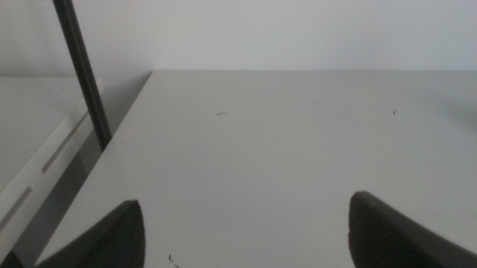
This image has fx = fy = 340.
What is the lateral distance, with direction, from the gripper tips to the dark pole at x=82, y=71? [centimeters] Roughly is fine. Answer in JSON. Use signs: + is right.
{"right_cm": -19}
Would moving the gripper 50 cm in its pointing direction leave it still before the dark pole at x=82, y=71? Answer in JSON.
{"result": false}
